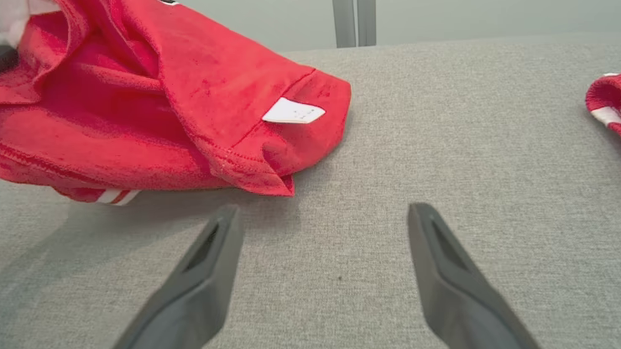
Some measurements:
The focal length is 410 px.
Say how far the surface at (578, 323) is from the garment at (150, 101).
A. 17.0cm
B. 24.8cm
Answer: B.
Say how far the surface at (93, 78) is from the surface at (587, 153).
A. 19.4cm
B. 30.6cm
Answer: B.
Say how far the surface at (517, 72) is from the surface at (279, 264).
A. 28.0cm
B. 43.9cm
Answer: A.
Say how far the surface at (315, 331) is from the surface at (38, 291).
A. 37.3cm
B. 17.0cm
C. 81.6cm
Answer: B.
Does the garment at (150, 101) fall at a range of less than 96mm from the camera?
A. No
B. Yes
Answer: A.
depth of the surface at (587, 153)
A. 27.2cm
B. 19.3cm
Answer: A.
